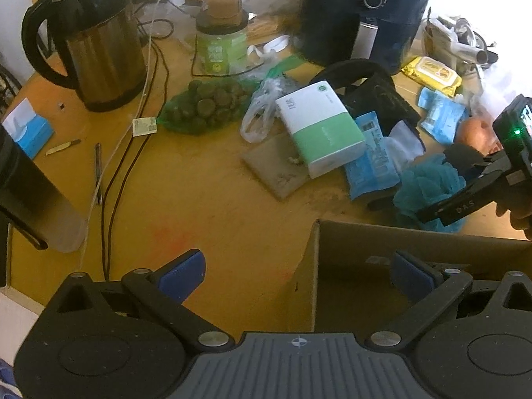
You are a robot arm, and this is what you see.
If you edit the photo so the kettle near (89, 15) and the light blue wipes pack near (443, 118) trade places, would the kettle then be on the right or left of the light blue wipes pack? Return JSON.
=> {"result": "right"}
Reading across the image the way English is read, which one comes earlier, the kettle or the light blue wipes pack? Return JSON.
=> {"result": "the kettle"}
